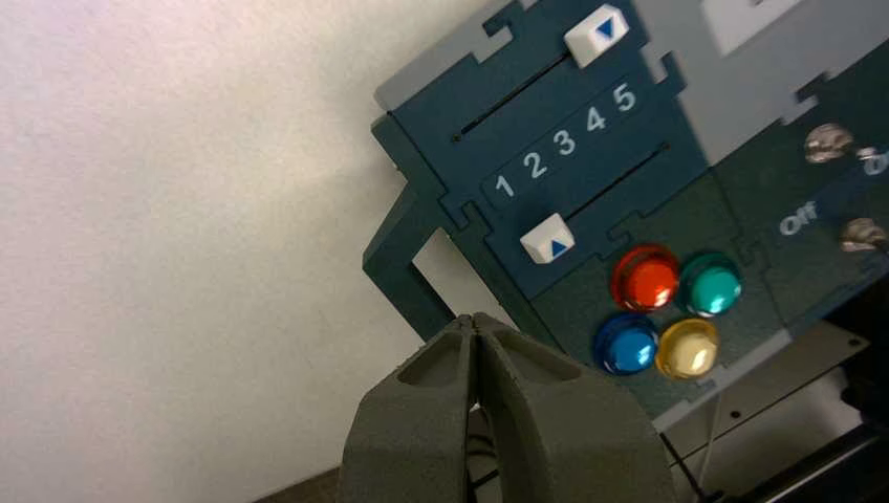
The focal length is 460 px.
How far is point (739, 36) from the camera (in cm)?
18.4
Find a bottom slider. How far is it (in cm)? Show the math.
Position in the image: (546, 239)
Edges: (528, 255), (567, 227)
Apparent size = sqrt((567 - 528)^2 + (255 - 227)^2) = 48 px
Physical size: about 2.0 cm
Depth = focal length * physical size / apparent size = 460 * 2.0 / 48 = 19.2 cm
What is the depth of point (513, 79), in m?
0.174
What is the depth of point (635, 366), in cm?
21.2
